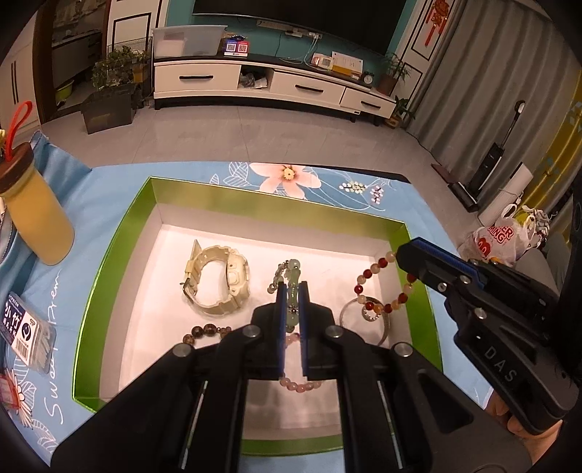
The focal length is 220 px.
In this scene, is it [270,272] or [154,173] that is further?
[154,173]

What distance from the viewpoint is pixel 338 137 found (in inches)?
60.22

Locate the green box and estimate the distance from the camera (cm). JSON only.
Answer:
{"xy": [112, 251], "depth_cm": 13.1}

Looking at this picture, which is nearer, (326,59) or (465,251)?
(465,251)

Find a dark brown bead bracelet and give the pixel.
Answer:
(207, 330)

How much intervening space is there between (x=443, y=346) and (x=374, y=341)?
0.12 metres

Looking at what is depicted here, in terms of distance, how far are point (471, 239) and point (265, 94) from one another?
5.409 feet

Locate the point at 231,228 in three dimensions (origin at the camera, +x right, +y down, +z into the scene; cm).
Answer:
(-6.4, -0.2, 23.4)

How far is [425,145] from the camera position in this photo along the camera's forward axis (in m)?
2.05

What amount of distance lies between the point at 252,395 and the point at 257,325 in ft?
0.40

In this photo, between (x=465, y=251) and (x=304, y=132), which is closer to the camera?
(x=465, y=251)

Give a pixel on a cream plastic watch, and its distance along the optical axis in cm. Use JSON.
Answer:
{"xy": [219, 279], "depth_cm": 21.2}

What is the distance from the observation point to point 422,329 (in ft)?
0.55

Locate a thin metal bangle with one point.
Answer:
(367,317)

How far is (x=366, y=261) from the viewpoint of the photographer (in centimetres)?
27.2

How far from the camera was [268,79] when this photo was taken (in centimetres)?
137.7

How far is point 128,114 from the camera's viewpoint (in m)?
1.01

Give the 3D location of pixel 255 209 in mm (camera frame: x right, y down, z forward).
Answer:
(-34, -20, 213)

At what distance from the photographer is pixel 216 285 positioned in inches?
8.20

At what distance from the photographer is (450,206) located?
4.629 feet

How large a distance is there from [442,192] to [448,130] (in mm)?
836

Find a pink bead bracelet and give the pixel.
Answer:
(299, 386)

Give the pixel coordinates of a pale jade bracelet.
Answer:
(291, 279)
